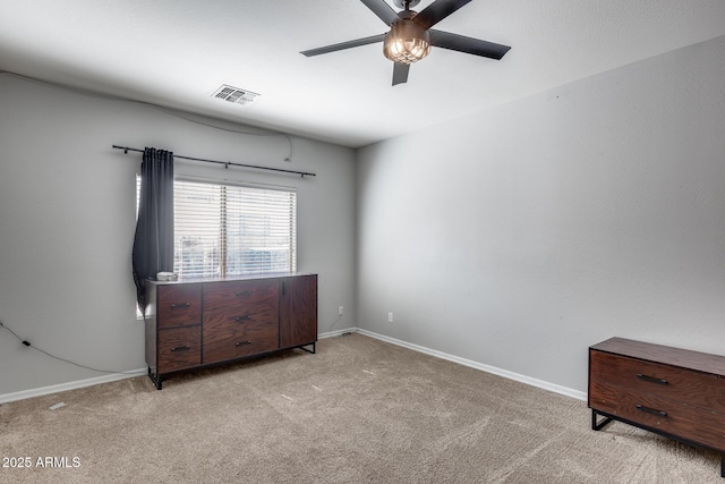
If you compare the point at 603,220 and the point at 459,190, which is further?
the point at 459,190

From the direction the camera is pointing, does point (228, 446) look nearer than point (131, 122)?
Yes

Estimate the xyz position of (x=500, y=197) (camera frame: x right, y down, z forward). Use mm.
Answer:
(1317, -423, 3488)

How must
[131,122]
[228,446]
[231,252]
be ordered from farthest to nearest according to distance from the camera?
[231,252], [131,122], [228,446]

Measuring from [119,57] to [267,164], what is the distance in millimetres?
1865

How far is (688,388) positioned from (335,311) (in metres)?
3.62

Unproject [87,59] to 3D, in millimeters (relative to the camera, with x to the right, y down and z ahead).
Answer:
(-1963, -1303, 2605)

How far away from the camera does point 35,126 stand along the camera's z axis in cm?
297

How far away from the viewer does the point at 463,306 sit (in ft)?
12.4

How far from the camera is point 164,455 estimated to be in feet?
6.95

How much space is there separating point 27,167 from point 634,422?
4728 mm

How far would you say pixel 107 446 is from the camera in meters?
2.21

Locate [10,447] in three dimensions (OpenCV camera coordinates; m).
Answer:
(-2.12, 1.24, 2.20)

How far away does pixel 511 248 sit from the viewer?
3406 mm

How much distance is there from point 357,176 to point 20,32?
353 cm

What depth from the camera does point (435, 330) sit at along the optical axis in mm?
4059

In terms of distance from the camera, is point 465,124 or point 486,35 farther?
point 465,124

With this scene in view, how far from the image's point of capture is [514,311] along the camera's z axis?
3.37m

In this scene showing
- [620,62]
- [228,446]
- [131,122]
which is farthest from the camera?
[131,122]

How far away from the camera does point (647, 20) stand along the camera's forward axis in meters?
2.14

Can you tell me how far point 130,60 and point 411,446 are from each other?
3240mm

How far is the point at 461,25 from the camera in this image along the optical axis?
2.18 meters

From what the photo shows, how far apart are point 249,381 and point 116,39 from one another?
2.76 metres
